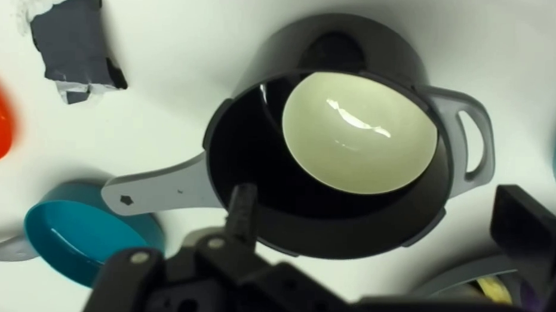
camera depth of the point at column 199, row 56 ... 0.266 meters.
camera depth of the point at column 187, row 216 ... 0.358 meters.
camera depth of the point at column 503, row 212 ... 0.150 meters.
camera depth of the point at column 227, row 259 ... 0.110 meters.
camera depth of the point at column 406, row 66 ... 0.196 meters.
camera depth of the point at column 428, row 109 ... 0.171 meters.
